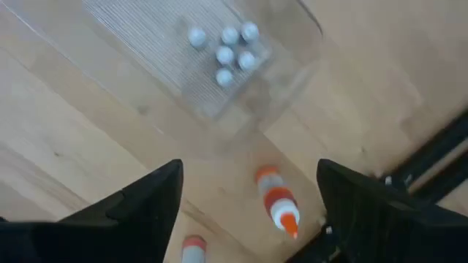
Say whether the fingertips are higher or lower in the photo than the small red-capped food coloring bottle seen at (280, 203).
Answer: Higher.
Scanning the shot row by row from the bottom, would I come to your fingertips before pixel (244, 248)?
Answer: No.
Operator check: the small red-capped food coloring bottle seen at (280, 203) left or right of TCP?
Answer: Right.
